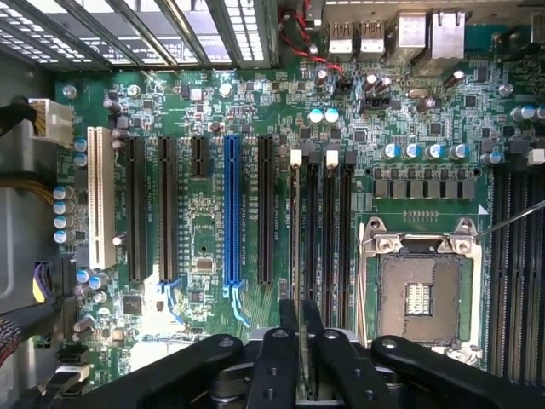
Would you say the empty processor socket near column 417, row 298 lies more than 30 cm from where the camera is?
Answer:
no
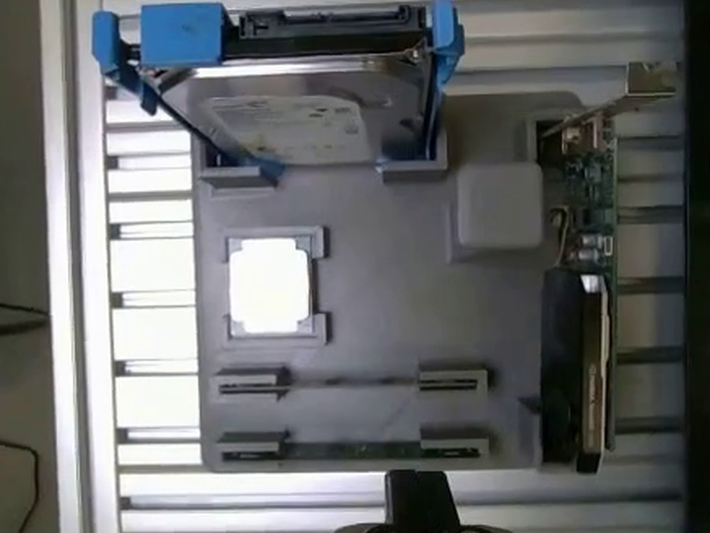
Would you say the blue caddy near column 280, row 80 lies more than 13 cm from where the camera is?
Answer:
yes
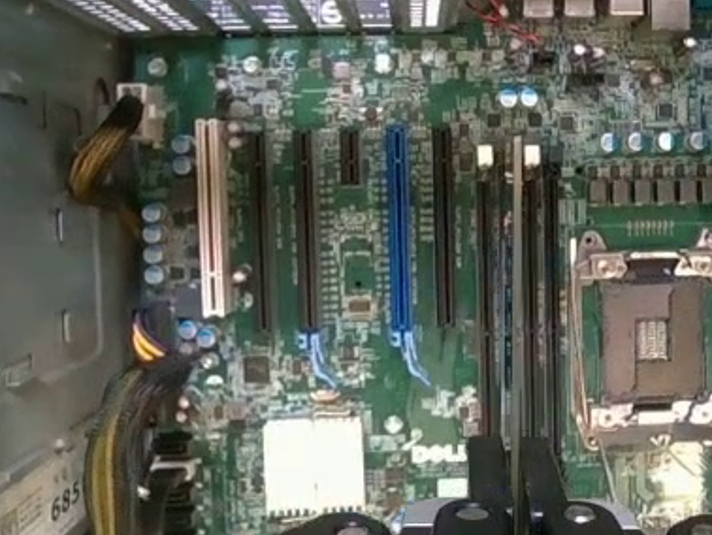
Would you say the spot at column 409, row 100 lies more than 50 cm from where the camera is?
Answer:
no
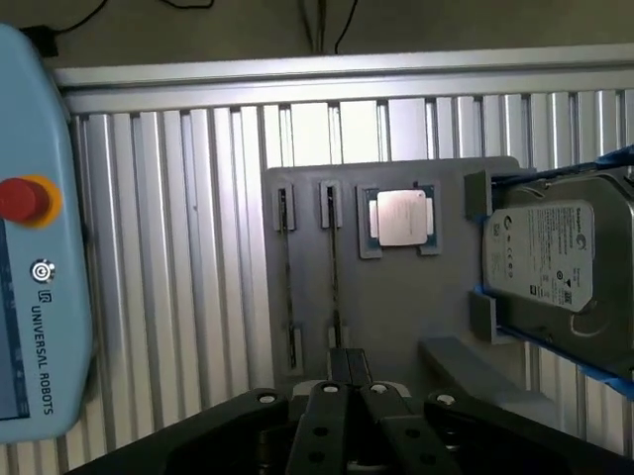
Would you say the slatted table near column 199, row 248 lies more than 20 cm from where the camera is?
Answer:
yes
